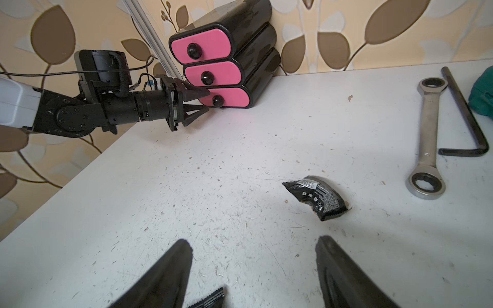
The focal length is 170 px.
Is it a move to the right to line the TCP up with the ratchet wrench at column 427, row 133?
yes
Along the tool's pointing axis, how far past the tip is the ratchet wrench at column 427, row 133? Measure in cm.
17 centimeters
